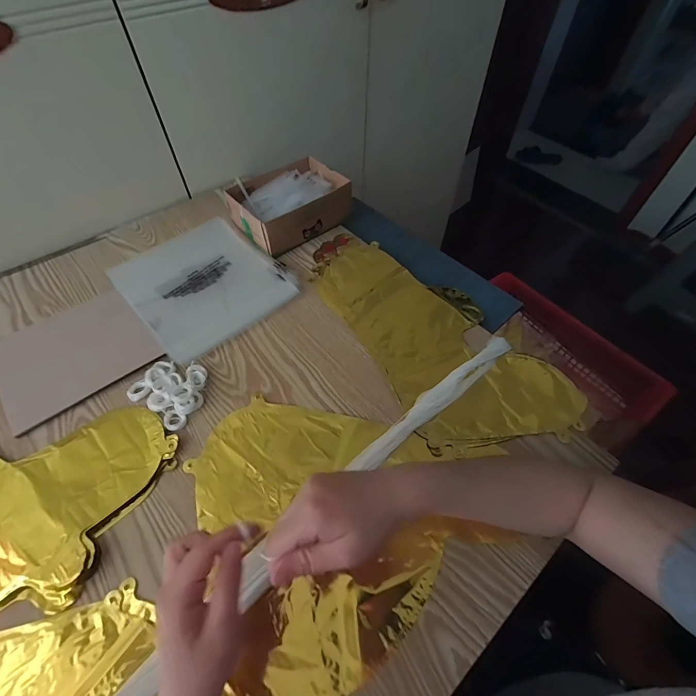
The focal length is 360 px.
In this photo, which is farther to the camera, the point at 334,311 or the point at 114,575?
the point at 334,311

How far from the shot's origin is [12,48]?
46.7cm

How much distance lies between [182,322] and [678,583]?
57.1cm

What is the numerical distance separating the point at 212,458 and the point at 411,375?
264 millimetres

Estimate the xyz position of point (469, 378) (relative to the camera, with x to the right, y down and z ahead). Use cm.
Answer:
(16.0, 4.0, 47.8)

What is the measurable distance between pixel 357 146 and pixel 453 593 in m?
0.97

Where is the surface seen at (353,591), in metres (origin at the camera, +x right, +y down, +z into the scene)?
(0.006, 0.237, 0.356)

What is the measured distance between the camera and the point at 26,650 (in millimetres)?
320

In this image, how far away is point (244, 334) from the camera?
20.75 inches

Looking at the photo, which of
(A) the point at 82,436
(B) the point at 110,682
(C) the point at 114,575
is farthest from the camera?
(A) the point at 82,436

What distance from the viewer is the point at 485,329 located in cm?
54.0

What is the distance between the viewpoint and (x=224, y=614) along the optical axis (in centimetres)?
24.2

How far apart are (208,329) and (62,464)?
22.9 centimetres

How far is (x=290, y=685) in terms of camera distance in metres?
0.32

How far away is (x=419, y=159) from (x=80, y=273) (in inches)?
45.71

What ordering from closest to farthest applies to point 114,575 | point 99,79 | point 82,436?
point 114,575, point 82,436, point 99,79

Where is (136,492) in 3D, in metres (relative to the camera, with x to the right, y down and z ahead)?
(-0.231, 0.158, 0.398)

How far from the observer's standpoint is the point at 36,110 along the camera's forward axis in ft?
1.71

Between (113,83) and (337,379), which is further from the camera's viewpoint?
(113,83)

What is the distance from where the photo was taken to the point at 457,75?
1.11m

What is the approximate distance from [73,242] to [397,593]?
748mm

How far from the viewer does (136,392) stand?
1.532 feet

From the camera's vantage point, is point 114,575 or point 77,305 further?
point 77,305
